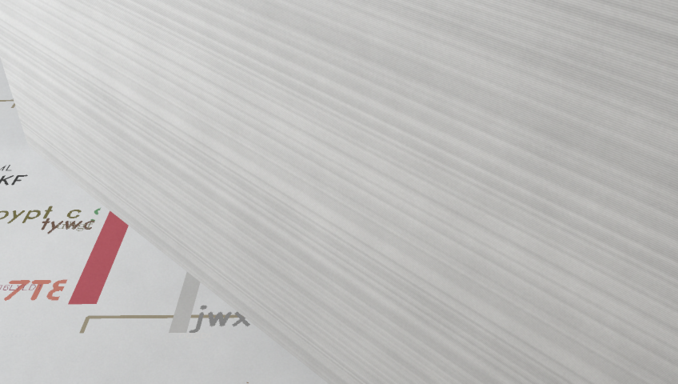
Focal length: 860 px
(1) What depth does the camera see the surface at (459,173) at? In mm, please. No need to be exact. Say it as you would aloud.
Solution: two hundred three millimetres
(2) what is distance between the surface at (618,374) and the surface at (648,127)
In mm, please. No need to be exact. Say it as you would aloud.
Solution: sixty-three millimetres
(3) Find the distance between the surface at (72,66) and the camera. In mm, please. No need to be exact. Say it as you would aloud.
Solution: three hundred fifty-seven millimetres
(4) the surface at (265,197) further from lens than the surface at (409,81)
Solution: yep
